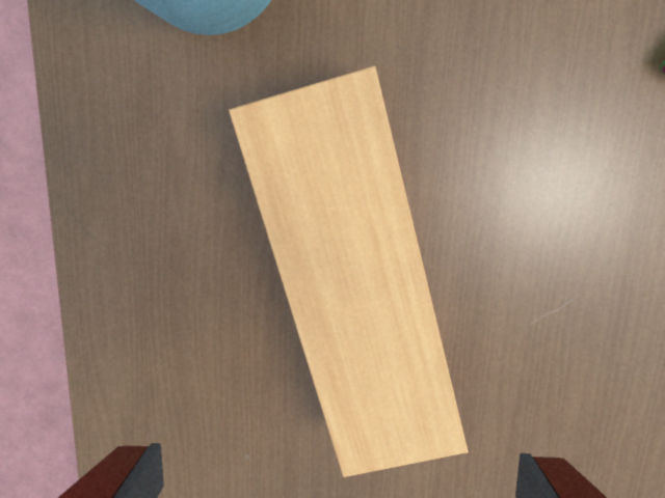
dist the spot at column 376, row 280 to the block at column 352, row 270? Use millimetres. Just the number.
11

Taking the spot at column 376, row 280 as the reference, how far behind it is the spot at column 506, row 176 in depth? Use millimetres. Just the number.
31

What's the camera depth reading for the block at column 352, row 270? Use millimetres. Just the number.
189

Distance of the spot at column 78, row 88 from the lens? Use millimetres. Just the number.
222

